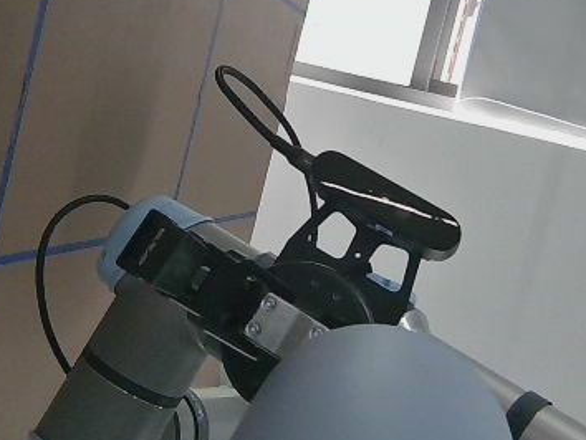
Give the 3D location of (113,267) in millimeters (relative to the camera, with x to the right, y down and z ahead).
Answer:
(-120, 31, 518)

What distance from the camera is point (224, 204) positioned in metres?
1.31

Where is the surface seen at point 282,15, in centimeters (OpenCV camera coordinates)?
(-1.9, -35.6, 131.6)

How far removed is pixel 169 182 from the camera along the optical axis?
1085 mm

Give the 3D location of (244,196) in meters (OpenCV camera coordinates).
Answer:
(-0.088, -0.044, 1.392)

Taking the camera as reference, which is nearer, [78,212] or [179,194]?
[78,212]

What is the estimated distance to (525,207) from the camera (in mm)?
2385

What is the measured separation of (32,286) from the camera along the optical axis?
2.730 ft

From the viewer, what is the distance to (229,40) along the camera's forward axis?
1.13 metres

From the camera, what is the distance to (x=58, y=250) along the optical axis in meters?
0.86

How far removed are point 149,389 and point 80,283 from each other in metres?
0.46

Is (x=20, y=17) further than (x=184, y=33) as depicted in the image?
No

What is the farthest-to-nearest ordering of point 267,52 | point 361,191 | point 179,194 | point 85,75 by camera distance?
point 267,52
point 179,194
point 85,75
point 361,191

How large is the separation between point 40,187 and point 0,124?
10.5 cm

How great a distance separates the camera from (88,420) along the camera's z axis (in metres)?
0.49

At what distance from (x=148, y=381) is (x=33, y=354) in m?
0.43

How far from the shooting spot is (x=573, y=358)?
7.810ft

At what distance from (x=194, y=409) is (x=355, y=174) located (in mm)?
235

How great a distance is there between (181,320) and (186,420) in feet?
0.28

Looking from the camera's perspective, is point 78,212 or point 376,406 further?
point 78,212

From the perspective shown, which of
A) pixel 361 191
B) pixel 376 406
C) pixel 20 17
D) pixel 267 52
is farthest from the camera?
pixel 267 52

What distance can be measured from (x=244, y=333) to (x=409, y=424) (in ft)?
0.50

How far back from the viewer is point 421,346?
26.5 centimetres
